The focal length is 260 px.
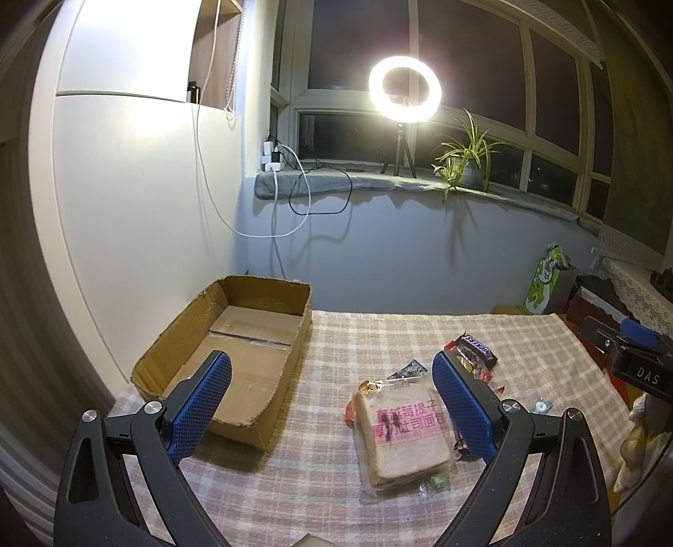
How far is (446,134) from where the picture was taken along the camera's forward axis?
4.184ft

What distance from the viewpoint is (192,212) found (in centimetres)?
47.2

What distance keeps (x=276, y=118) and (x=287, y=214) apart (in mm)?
823

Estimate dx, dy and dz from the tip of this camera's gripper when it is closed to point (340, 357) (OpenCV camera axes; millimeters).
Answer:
(13, 77, 227)

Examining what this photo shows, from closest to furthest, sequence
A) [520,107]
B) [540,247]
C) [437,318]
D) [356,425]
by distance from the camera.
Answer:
[356,425], [437,318], [540,247], [520,107]

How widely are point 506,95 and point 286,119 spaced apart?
1477 millimetres

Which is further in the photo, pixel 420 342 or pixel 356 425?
pixel 420 342

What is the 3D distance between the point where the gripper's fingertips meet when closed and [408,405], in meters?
0.161

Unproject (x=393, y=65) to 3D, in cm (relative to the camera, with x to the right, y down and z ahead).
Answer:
(21.7, -75.7, 66.4)

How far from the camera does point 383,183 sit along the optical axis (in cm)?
72.9

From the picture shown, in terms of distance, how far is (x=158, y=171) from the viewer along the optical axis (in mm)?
336

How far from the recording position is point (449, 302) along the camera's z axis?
2.995ft

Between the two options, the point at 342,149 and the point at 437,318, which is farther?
the point at 342,149

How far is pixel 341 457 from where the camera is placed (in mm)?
220

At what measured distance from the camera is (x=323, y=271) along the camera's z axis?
875 mm

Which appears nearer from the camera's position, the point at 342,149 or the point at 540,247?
the point at 540,247

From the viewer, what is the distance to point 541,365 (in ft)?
1.032

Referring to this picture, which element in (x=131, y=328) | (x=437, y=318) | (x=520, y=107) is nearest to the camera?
(x=131, y=328)

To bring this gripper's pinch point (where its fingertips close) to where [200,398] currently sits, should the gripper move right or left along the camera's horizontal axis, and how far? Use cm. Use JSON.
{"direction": "left", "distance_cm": 4.7}

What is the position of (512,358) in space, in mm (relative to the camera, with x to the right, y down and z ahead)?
(301, 132, 341)

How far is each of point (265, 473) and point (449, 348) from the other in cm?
29.9

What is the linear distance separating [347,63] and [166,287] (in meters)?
1.502

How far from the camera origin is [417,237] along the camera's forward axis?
0.806 meters

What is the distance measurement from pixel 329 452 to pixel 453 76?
6.071 ft

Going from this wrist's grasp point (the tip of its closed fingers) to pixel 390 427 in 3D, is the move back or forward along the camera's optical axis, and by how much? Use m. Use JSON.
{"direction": "forward", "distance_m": 0.083}

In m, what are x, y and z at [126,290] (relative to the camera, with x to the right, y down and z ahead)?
(-0.300, 0.017, 0.290)

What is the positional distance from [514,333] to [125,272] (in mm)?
667
